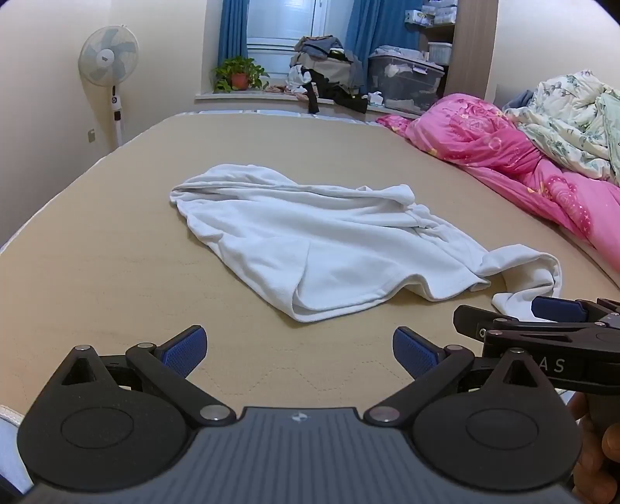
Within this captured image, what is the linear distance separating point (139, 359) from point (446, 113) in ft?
4.949

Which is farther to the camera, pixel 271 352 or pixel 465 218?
pixel 465 218

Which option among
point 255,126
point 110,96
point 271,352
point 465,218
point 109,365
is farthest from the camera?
point 110,96

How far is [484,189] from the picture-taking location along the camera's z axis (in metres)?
0.894

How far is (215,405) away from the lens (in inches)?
2.45

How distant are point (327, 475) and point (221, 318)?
11.46 inches

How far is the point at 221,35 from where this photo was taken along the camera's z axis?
2109mm

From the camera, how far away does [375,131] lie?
54.44 inches

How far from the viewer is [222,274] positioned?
0.375 meters

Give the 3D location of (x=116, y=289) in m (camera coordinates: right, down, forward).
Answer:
(-0.245, 0.045, 0.326)

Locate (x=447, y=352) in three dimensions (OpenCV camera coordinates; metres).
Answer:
(0.051, 0.034, 0.088)

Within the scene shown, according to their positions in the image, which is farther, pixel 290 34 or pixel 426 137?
pixel 290 34

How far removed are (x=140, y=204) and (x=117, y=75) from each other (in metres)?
1.881

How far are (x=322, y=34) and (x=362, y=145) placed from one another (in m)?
2.228

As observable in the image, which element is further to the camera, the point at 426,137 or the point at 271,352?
the point at 426,137

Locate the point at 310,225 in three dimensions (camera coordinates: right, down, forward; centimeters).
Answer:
(1.4, -4.7, 45.8)

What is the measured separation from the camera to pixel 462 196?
776mm

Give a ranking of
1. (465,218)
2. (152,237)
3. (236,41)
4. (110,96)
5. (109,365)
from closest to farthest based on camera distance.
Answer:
(109,365) < (152,237) < (465,218) < (110,96) < (236,41)

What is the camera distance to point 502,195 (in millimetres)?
889

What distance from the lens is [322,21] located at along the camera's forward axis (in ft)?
7.401

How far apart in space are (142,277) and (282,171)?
0.470m

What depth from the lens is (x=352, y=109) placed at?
2.096 m

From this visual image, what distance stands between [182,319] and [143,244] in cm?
18.0
